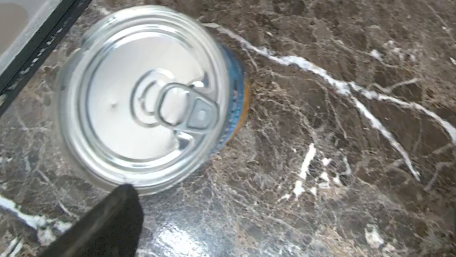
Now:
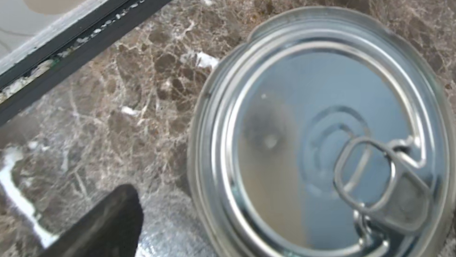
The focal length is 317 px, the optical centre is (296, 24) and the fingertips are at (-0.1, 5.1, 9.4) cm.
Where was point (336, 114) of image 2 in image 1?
[149, 76]
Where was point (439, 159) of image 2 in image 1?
[221, 80]
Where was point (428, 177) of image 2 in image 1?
[215, 94]
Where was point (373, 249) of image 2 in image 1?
[185, 146]
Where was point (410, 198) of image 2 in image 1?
[205, 110]
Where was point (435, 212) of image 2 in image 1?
[221, 114]
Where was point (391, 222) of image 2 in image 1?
[194, 128]
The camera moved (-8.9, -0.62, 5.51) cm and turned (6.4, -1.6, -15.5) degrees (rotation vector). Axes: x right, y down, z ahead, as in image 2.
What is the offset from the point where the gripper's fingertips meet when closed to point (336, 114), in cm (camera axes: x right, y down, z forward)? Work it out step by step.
Match in image 1: (149, 76)
Lens distortion: small
Corrected for the turn = (149, 76) rotated by (-6.4, 1.6, 15.5) degrees = (144, 71)
Parallax in x = 144 - 336 = -192 px
Pixels from centre = 144 - 296 = -152 px
Depth = (focal length * move right - pixels from centre * move ahead) / parallax = (317 * (-8.9) - (-152) * 5.51) / (-192) = (-2821.3 - (-837.52)) / (-192) = -1983.78 / (-192) = 10.3 cm
Right of the camera: about 1.3 cm
Down from the camera: about 2.7 cm
From the fingertips = (right, down, depth) - fingertips = (1.3, 2.7, 10.3) - (-0.1, 5.1, 9.4) = (1.4, -2.4, 0.9) cm
If I closed now, would that point be between the fingertips? no
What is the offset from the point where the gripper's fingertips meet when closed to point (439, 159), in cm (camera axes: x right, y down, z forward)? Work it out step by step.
Match in image 1: (221, 80)
Lens distortion: small
Corrected for the turn = (221, 80) rotated by (-6.4, 1.6, 15.5) degrees = (211, 95)
Parallax in x = 211 - 439 = -228 px
Pixels from centre = 211 - 296 = -85 px
Depth = (focal length * move right - pixels from centre * move ahead) / parallax = (317 * (-8.9) - (-85) * 5.51) / (-228) = (-2821.3 - (-468.35)) / (-228) = -2352.95 / (-228) = 10.3 cm
Right of the camera: about 4.7 cm
Down from the camera: about 4.1 cm
From the fingertips = (right, down, depth) - fingertips = (4.7, 4.1, 10.3) - (-0.1, 5.1, 9.4) = (4.8, -1.0, 0.9) cm
If I closed now, would that point be between the fingertips? maybe
